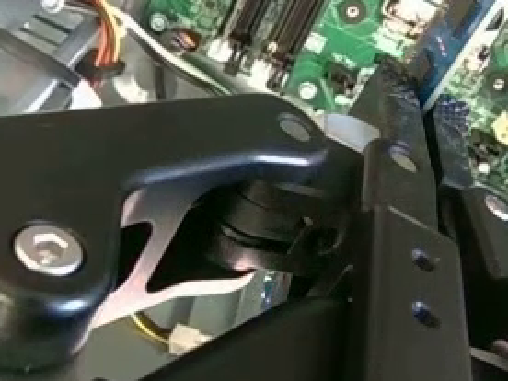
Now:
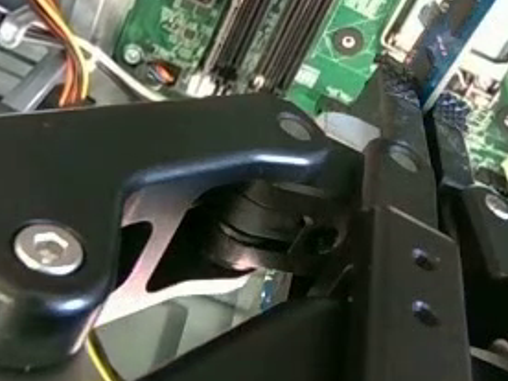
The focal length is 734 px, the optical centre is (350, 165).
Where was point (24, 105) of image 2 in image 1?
[67, 62]
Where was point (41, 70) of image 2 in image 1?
[76, 37]
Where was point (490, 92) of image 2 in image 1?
[480, 58]
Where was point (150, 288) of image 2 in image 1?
on the gripper
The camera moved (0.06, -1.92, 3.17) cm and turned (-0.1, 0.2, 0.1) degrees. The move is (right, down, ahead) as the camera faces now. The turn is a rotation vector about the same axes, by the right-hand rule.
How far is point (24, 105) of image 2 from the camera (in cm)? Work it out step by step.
Match in image 1: (67, 62)
Lens distortion: small
With the camera's turn undone = (67, 62) rotated by (0.1, -0.2, -0.1) degrees = (64, 61)
Shift in y = 61 - 105 = -44 px
Pixels from centre = 61 - 165 = -104 px
Depth = (focal length · move down - pixels from centre · move ahead) / shift = (734 · (-1.92) - (-104) · 3.17) / (-44) = (-1409.28 - (-329.68)) / (-44) = -1079.6 / (-44) = 24.5 cm
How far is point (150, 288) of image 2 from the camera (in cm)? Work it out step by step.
Match in image 1: it moves with the camera, so can't triangulate
Depth by eye ≈ 10.1 cm
